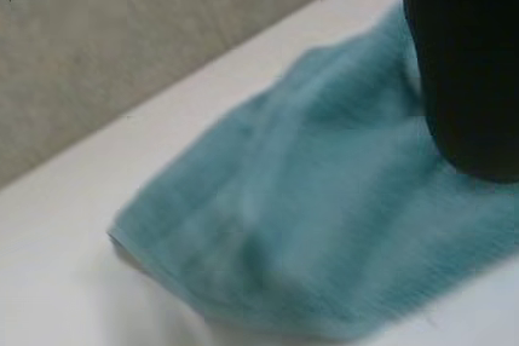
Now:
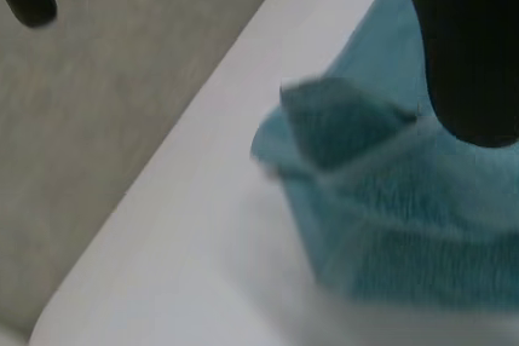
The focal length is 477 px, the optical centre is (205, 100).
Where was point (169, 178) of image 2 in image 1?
[84, 168]
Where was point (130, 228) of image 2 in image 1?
[25, 200]
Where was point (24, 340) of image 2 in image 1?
out of view
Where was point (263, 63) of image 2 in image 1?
[216, 97]
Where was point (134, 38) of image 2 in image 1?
[109, 23]
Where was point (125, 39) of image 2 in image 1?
[100, 20]
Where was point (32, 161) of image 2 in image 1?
out of view
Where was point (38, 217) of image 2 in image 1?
out of view
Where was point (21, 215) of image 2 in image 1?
out of view
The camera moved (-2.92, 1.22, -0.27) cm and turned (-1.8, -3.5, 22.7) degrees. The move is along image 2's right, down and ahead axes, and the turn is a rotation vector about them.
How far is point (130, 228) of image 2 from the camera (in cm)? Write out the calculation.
In image 1: (25, 200)
Lens distortion: small
Without the rotation = (25, 200) rotated by (1.8, 3.5, -22.7) degrees = (106, 238)
Shift in x = 106 - 130 = -24 px
Pixels from centre = 106 - 205 = -99 px
Depth = (focal length × move right - pixels from centre × move ahead) / shift = (477 × (-2.92) - (-99) × (-0.27)) / (-24) = (-1392.84 - 26.73) / (-24) = -1419.57 / (-24) = 59.1 cm
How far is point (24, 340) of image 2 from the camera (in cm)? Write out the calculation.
In image 1: out of view, so can't triangulate
Depth ≈ 62.7 cm
